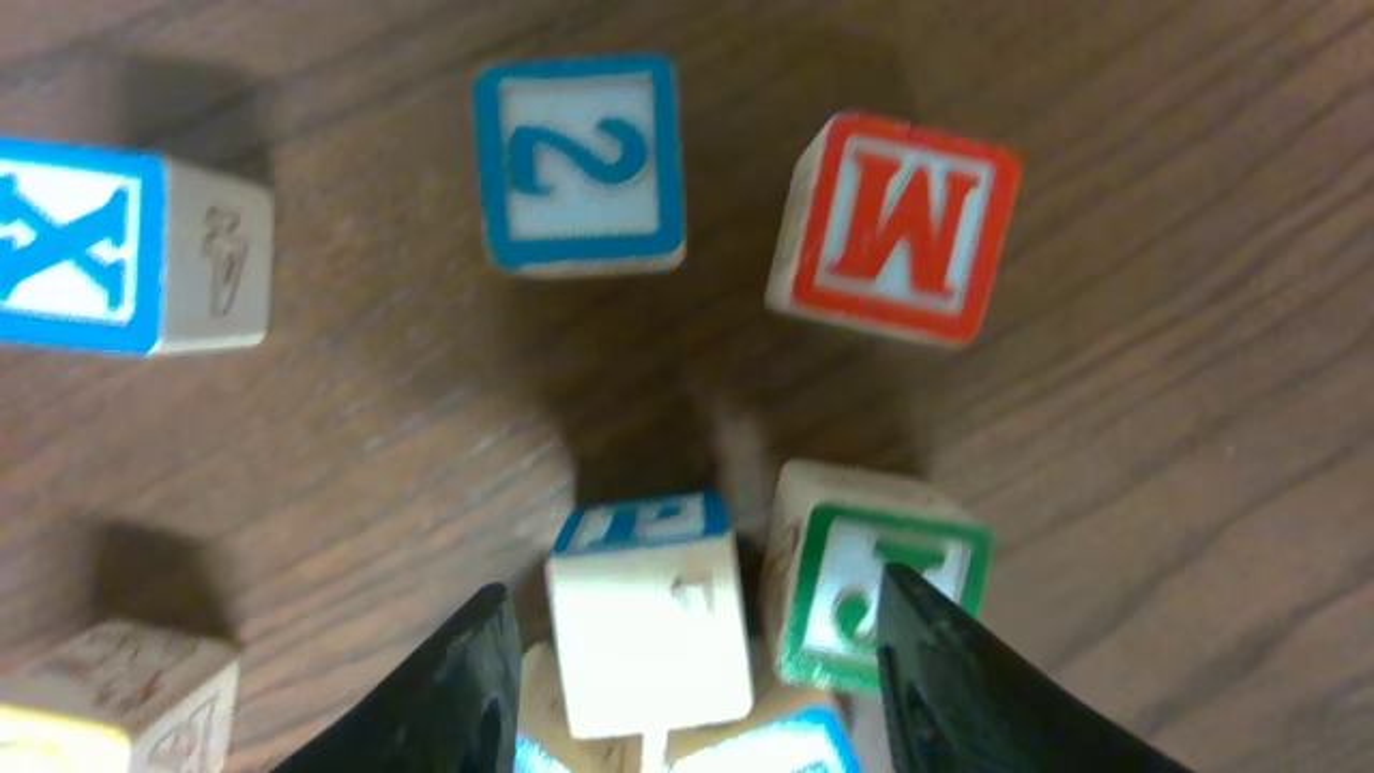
Looking from the bottom of the picture upward, is the block @ column 580, row 147 seen later than the cube @ column 861, row 518?
A. no
B. yes
B
Moving from the block @ column 580, row 147 to the cube @ column 861, row 518, does the horizontal pixel coordinate increase?
A. no
B. yes
B
If pixels are streamed from the bottom row upward, does the cube @ column 861, row 518 arrive before the block @ column 580, row 147?
A. no
B. yes
B
In this photo, which way should my eyes move to go from the block @ column 580, row 147 to the cube @ column 861, row 518, left or right?
A. right
B. left
A
